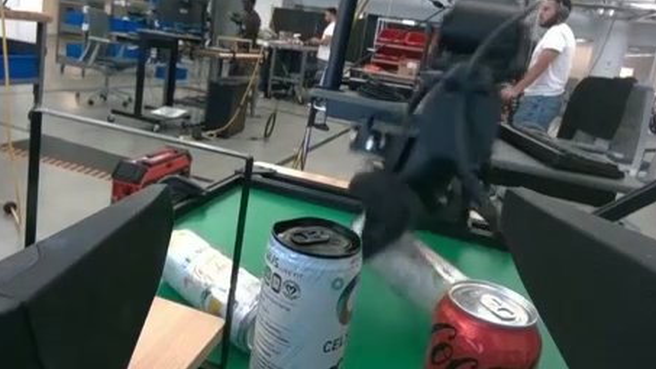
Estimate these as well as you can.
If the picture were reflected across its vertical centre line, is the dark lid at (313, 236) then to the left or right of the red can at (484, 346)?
Right
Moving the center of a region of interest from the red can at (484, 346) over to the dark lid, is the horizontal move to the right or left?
Left
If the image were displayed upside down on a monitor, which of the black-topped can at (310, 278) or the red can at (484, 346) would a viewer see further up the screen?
The red can
